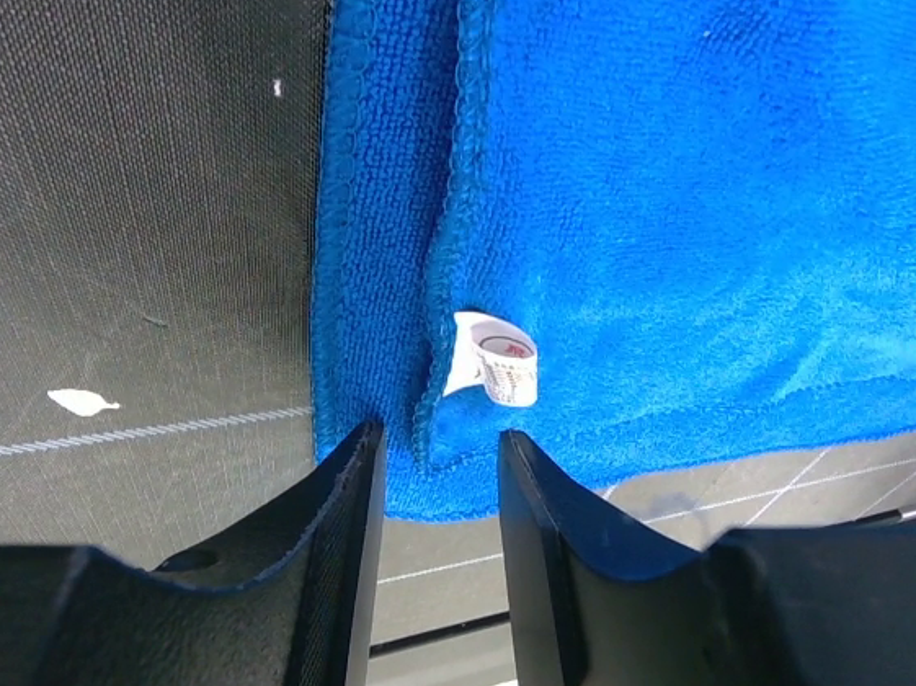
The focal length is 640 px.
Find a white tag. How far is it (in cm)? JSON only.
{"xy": [493, 353], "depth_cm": 12.8}
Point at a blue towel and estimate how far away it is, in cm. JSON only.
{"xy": [698, 173], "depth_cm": 11.5}
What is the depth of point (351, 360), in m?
0.130
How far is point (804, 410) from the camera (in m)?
0.220
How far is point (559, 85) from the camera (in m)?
0.094
